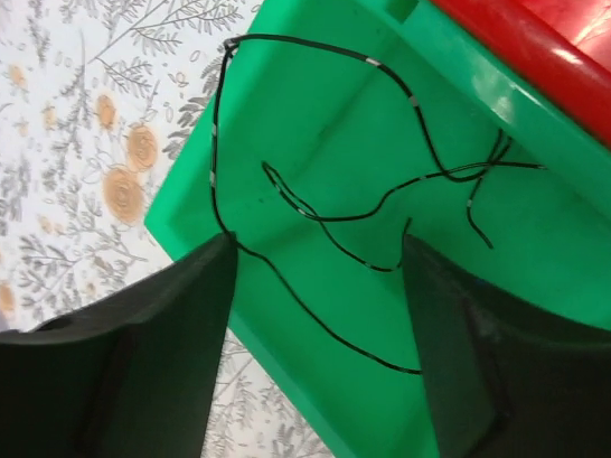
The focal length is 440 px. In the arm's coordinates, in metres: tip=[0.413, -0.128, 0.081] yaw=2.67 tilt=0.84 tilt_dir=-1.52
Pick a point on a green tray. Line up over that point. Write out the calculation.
Green tray: pixel (572, 225)
Spot straight below the gripper: (383, 214)
Gap right in the picture ≈ 0.075 m
Gap up in the picture ≈ 0.005 m (measured in the arm's xy plane; from this camera angle, the point appears below the landing spot)
Picture right, in the arm's axes = (cos(yaw), sin(yaw)) = (cos(2.67), sin(2.67)) = (-0.891, 0.454)
Picture up, in the arm's axes = (-sin(yaw), cos(yaw)) = (-0.454, -0.891)
Move = gap right * picture right + gap up * picture up = 0.075 * (-0.891, 0.454) + 0.005 * (-0.454, -0.891) = (-0.069, 0.030) m
Target = tip + move = (0.413, -0.128) + (-0.069, 0.030) = (0.344, -0.098) m
Distance to move = sqrt((-0.069)^2 + 0.030^2) = 0.075 m
Lined up already (within 0.02 m)? 0.075 >= 0.02, so no
